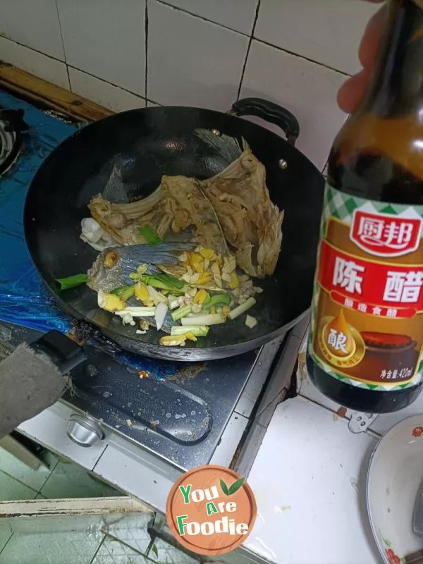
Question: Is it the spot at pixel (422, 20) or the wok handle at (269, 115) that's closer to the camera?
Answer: the spot at pixel (422, 20)

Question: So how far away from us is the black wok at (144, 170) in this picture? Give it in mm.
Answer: 996 mm

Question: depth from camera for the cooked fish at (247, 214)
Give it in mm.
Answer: 939 mm

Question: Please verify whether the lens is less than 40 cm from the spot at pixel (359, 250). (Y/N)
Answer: N

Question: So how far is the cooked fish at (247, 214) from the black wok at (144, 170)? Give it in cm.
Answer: 15.8 cm

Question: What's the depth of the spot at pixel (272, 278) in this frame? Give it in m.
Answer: 0.927 m

